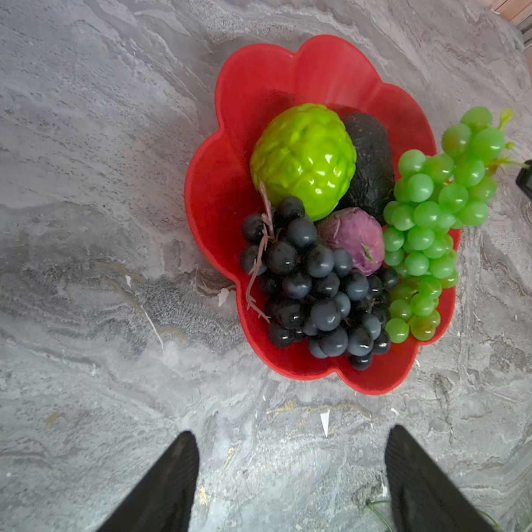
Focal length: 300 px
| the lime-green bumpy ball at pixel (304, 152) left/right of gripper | Right. |
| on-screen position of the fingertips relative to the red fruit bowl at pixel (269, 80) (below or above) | Below. |
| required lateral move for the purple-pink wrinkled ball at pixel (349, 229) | Right. |
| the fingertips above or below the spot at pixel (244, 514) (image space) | Above. |
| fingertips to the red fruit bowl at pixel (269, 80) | 0.215 m. |
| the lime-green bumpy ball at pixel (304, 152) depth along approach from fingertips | 0.135 m. |
